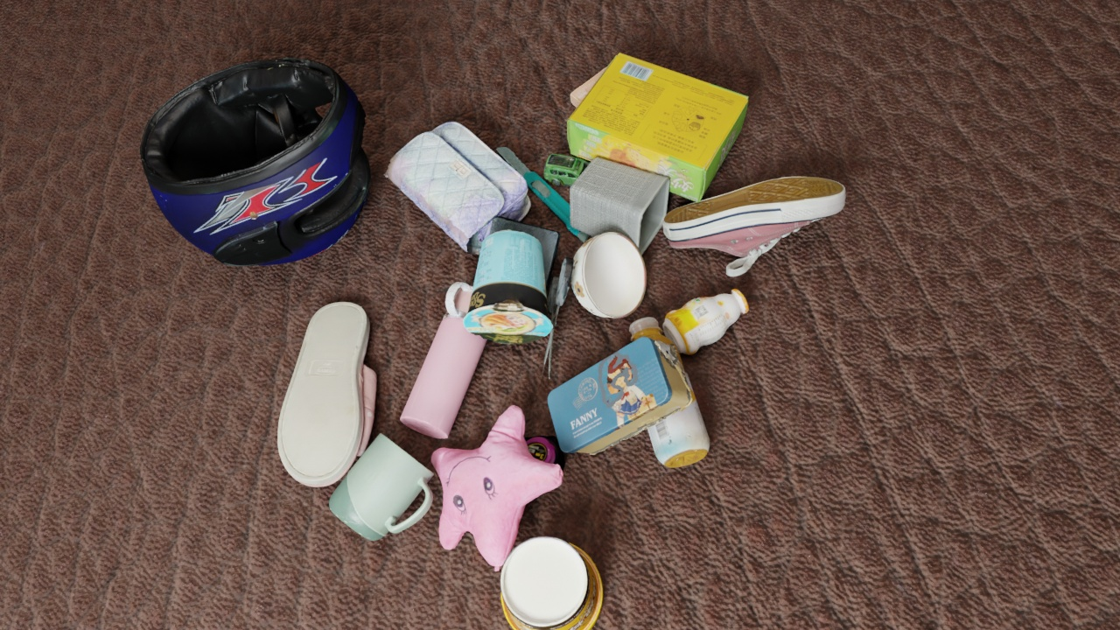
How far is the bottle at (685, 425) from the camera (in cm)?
100.0
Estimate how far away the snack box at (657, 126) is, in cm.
113.5
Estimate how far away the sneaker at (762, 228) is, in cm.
107.9
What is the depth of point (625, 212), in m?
1.06
